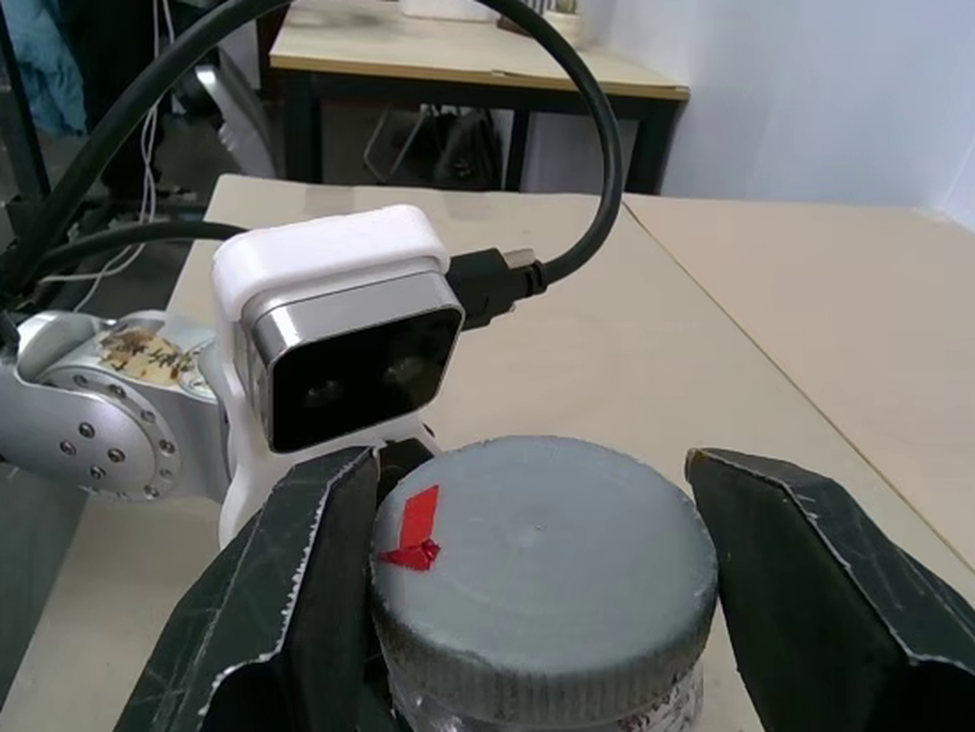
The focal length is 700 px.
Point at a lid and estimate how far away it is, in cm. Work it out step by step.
Position in the image: (542, 560)
Edge pixels: (373, 580), (714, 580)
Span in the image = 714 - 373 = 341 px
True span: about 4.2 cm
Distance from the camera = focal length * true span / span in the image = 700 * 4.2 / 341 = 8.6 cm
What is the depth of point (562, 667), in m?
0.08
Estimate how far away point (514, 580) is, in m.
0.09
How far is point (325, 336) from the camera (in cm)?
12.2
